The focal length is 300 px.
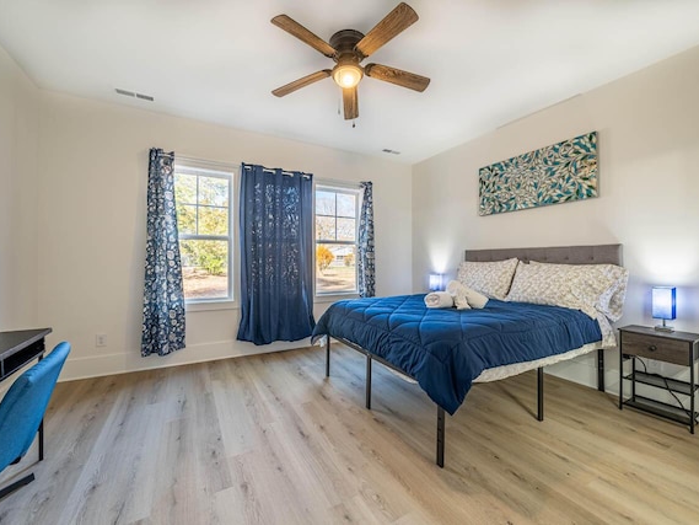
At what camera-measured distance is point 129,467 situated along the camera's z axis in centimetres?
166

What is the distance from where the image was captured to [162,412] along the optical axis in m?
2.27

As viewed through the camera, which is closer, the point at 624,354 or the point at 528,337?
the point at 528,337

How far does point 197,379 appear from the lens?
9.55 feet

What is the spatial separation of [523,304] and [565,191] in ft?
4.02

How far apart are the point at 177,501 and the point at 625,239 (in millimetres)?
3713

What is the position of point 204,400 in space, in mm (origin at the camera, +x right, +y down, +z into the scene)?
(-1215, 1146, 2485)

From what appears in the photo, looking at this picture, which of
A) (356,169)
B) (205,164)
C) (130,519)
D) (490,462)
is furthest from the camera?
(356,169)

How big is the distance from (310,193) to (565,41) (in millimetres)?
2827

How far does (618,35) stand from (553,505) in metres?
2.99

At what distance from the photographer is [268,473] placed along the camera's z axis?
1.64 m

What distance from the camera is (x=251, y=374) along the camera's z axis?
3.06 m

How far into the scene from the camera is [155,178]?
3.10 metres

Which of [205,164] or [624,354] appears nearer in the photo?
[624,354]

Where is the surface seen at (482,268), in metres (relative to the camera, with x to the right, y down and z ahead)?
(1.54, 0.07, 3.56)

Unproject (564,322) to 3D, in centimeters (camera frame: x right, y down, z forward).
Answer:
(160, 45, 229)

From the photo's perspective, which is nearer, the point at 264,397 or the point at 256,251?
the point at 264,397

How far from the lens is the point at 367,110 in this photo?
318 cm

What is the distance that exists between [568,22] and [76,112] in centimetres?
420

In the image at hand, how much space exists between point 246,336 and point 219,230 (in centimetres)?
131

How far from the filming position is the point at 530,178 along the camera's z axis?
333 cm

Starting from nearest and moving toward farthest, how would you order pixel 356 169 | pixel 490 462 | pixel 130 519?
pixel 130 519 → pixel 490 462 → pixel 356 169

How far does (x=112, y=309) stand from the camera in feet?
9.94
